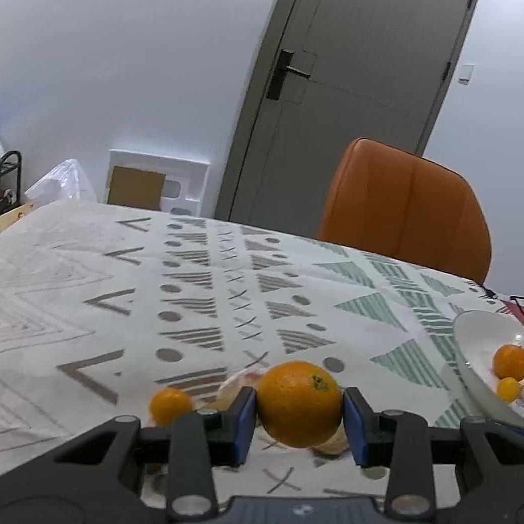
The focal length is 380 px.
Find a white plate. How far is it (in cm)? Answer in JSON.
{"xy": [480, 332], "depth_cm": 38.6}
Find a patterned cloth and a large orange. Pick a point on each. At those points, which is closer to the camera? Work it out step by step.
Patterned cloth: pixel (89, 308), depth ≈ 25.9 cm
Large orange: pixel (299, 401), depth ≈ 13.1 cm
Compare the depths: 13.1 < 25.9
Answer: large orange
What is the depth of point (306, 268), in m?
0.43
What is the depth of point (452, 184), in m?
0.84
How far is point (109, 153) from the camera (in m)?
1.38
